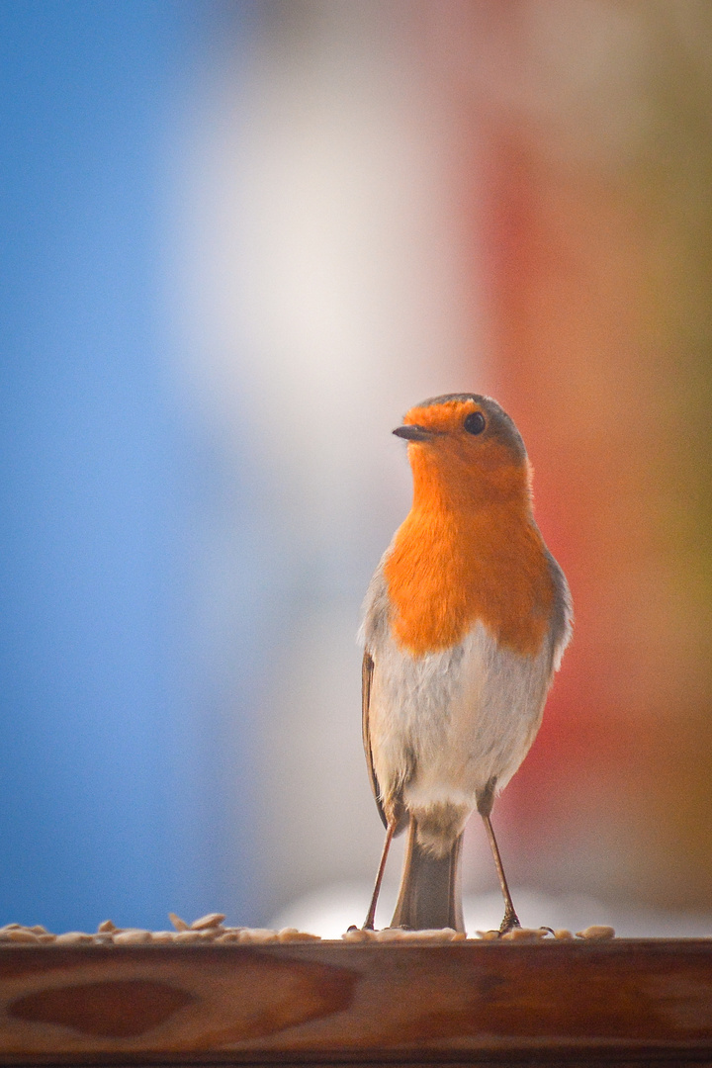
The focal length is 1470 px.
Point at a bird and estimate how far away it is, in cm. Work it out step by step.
Position in the image: (458, 650)
Opposite edges: (428, 927), (480, 398)
Apparent span = sqrt((480 - 428)^2 + (927 - 398)^2) = 532 px
Actual span: about 13.5 cm
Distance = focal length * actual span / apparent span = 1470 * 13.5 / 532 = 37.3 cm
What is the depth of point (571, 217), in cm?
49.3
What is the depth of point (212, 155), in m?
0.487
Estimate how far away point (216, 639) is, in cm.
45.8
